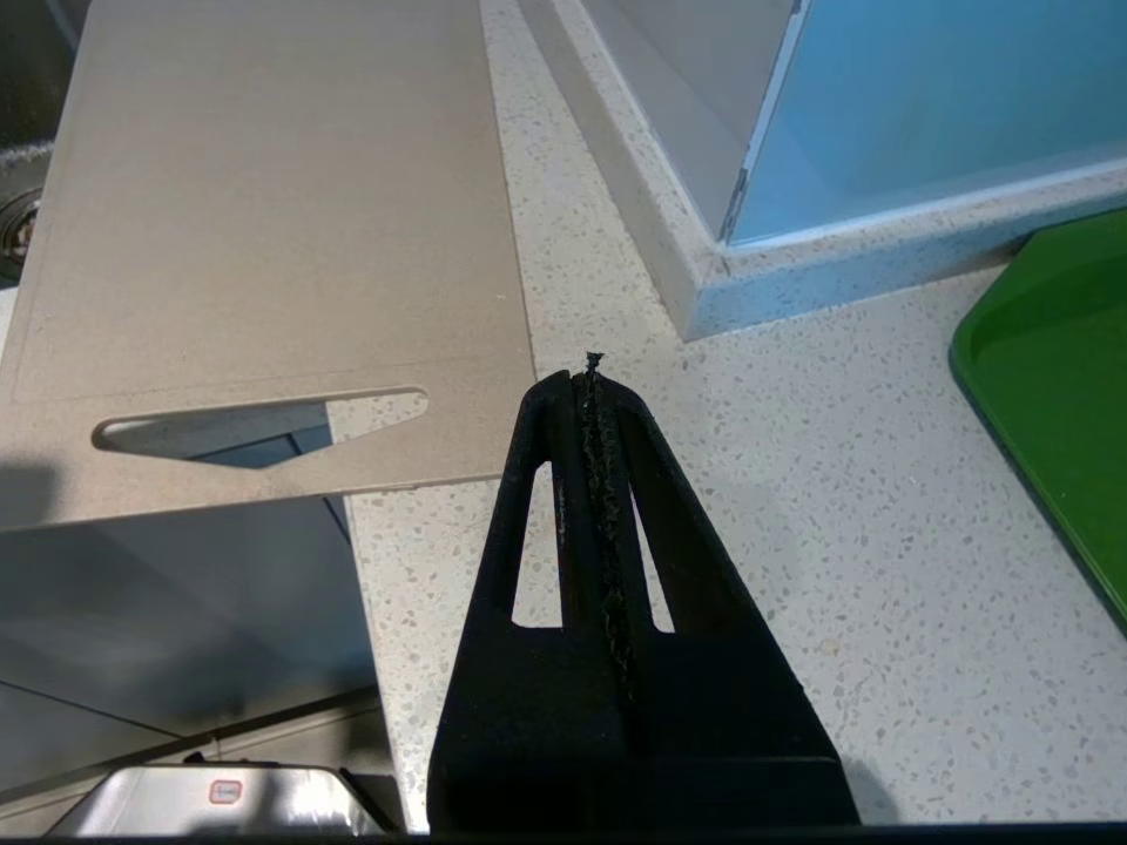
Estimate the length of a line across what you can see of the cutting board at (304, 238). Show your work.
Real size: about 26.0 cm
Edges: (24, 267), (510, 217)
Size in the image = sqrt((510 - 24)^2 + (267 - 217)^2) = 489 px
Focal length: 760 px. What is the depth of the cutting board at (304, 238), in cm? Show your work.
Depth = focal length * real size / size in the image = 760 * 26.0 / 489 = 40.4 cm
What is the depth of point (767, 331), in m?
0.378
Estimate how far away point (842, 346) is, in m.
0.375
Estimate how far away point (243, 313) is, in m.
0.383
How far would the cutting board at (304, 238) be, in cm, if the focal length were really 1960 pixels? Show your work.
Depth = focal length * real size / size in the image = 1960 * 26.0 / 489 = 104.2 cm
